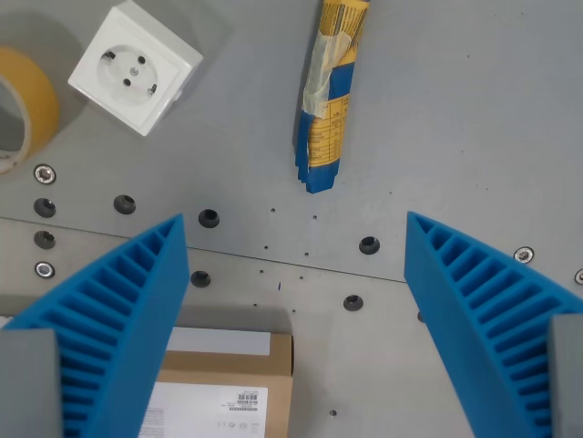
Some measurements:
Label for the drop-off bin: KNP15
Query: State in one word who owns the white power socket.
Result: Unknown
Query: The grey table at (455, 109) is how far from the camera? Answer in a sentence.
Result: That's 0.430 m.
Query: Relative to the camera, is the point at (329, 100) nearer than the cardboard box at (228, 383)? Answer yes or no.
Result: Yes
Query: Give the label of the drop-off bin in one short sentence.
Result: The drop-off bin is labelled KNP15.
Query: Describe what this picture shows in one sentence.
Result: Two blue ribbed gripper fingers reach over a grey surface with holes, on which lie a white power socket, a roll of yellow tape, a blue and yellow packet and a cardboard box.
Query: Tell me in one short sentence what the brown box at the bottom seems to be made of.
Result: It seems to be made of cardboard.
